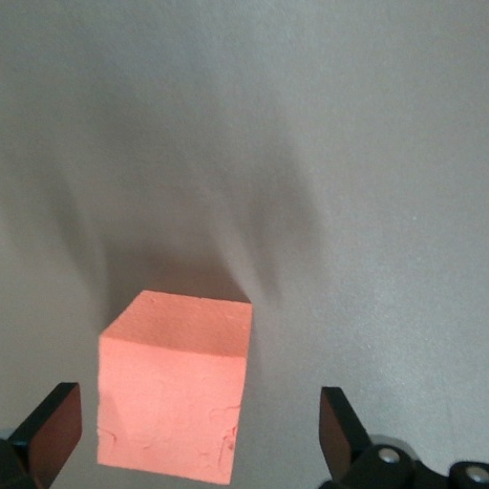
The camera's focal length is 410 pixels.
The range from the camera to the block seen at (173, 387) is 160 mm.
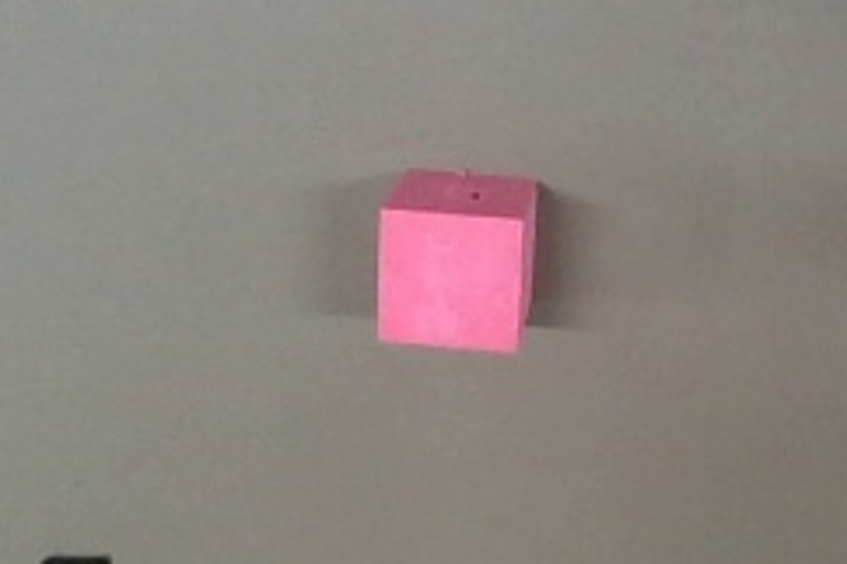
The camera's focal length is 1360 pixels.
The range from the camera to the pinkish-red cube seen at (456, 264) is 562 mm.
